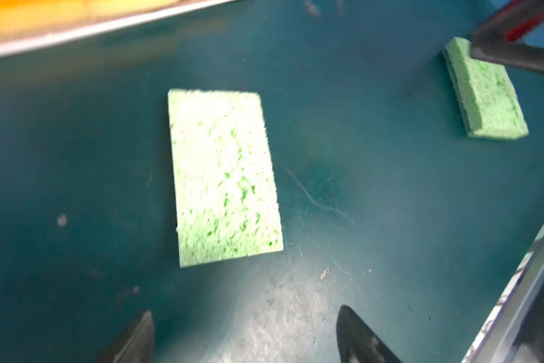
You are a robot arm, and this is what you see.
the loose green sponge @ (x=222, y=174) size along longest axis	114 mm
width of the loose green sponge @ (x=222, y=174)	71 mm
